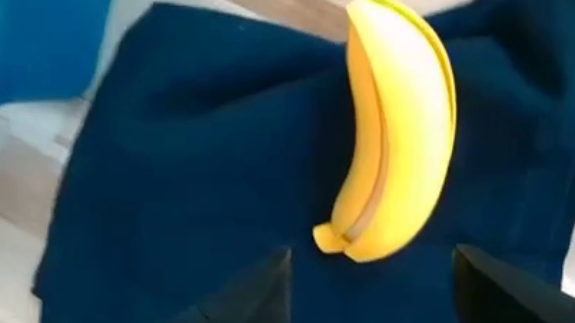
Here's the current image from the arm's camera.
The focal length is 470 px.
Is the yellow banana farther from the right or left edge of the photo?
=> Left
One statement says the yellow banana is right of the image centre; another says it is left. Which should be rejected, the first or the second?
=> The second
